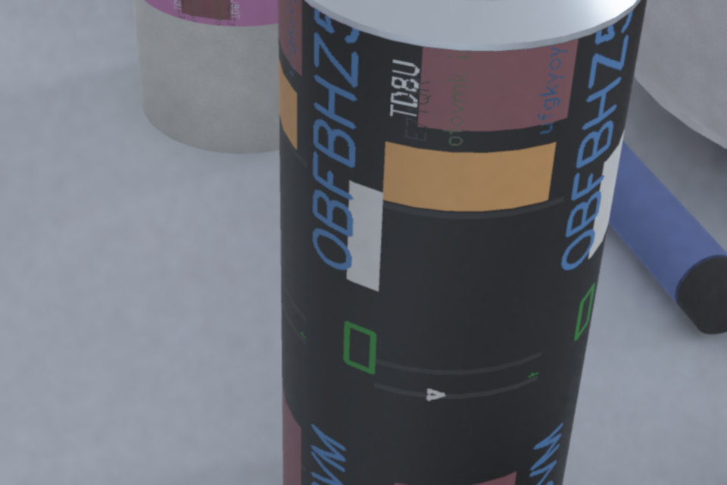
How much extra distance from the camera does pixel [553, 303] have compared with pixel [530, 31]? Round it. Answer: 3 cm.
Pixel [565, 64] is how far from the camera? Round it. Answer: 18 cm.
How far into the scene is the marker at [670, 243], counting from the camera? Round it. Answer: 33 cm.
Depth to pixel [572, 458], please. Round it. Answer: 30 cm.
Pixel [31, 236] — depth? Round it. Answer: 35 cm.
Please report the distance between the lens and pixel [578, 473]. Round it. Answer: 29 cm.
